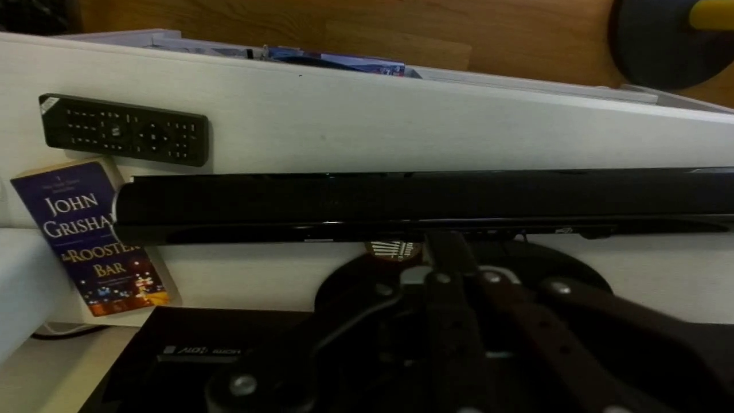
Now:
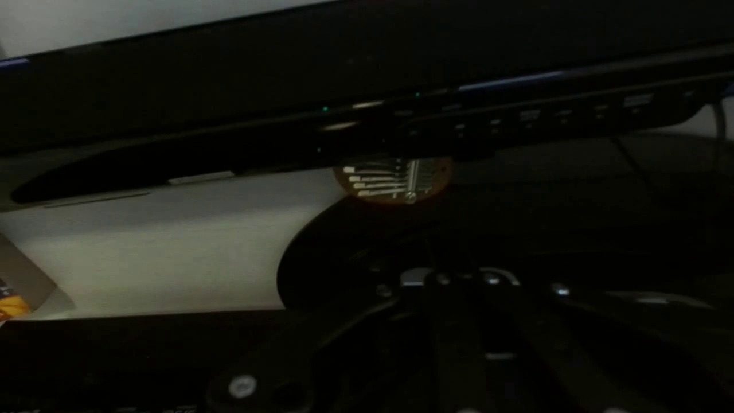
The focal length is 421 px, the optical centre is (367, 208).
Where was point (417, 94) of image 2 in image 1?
[414, 219]
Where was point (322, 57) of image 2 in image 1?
[378, 198]
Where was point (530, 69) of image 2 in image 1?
[455, 215]
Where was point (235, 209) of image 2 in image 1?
[302, 254]
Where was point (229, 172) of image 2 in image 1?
[331, 239]
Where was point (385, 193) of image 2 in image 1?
[387, 255]
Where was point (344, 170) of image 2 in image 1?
[370, 242]
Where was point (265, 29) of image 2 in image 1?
[353, 182]
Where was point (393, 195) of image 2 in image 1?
[391, 256]
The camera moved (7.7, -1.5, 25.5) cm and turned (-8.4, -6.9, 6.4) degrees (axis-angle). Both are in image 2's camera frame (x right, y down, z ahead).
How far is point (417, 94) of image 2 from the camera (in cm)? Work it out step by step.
Match in image 1: (414, 219)
Lens distortion: small
With the camera's turn undone = (414, 219) rotated by (8.4, 6.9, -6.4) degrees = (464, 148)
Parallax in y = 148 − 94 = 54 px
Pixels from centre = 148 − 208 = -60 px
Depth = (focal length × move down − pixels from centre × move ahead) / parallax = (421 × (-1.5) − (-60) × 25.5) / 54 = (-631.5 − (-1530)) / 54 = 898.5 / 54 = 16.6 cm
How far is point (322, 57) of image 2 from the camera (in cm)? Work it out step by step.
Match in image 1: (378, 198)
Lens distortion: small
With the camera's turn undone = (378, 198) rotated by (8.4, 6.9, -6.4) degrees = (425, 131)
Parallax in x = 425 − 322 = 103 px
Pixels from centre = 425 − 367 = 58 px
Depth = (focal length × move right − pixels from centre × move ahead) / parallax = (421 × 7.7 − 58 × 25.5) / 103 = (3241.7 − 1479) / 103 = 1762.7 / 103 = 17.1 cm
